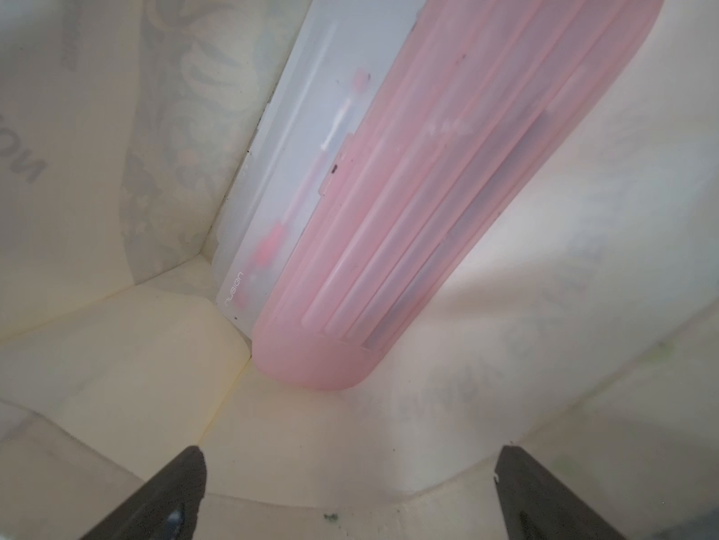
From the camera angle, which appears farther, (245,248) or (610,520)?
(245,248)

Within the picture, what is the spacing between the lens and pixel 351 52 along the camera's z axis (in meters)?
0.141

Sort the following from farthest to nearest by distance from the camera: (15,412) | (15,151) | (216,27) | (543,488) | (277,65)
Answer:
(277,65)
(216,27)
(15,151)
(15,412)
(543,488)

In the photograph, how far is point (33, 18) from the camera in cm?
12.4

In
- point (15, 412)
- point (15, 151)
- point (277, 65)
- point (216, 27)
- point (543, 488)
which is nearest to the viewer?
point (543, 488)

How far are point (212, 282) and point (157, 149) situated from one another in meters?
0.089

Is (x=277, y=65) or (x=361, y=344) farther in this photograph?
(x=277, y=65)

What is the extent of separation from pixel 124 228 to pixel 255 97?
0.121 meters

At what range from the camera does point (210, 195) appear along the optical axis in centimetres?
24.4

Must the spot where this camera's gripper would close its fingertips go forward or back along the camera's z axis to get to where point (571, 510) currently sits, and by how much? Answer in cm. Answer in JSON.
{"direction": "back", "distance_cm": 2.8}

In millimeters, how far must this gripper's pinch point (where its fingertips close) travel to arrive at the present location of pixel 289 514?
61

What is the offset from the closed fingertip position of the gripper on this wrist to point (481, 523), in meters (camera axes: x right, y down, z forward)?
(0.046, 0.030, 0.013)

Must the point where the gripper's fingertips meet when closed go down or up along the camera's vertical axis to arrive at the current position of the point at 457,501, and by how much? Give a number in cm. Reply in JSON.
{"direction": "down", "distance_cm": 2.9}

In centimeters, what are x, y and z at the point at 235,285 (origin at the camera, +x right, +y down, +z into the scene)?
(-8.4, 1.0, 20.0)

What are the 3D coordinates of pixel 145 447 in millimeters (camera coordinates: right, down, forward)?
(-94, 73, 127)

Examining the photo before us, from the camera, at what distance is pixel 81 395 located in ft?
0.421

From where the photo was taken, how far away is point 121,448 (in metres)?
0.122

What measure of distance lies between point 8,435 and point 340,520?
0.131 meters

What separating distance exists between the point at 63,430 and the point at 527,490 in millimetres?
167

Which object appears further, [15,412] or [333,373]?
[333,373]

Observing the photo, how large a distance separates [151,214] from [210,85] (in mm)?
91

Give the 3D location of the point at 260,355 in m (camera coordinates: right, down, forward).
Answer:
(-0.057, 0.046, 0.172)

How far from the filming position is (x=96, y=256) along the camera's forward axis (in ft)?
0.581

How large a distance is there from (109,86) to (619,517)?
265mm

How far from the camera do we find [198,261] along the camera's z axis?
0.250 meters

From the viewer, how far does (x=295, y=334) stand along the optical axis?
16.3cm

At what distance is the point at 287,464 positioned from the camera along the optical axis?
0.142 metres
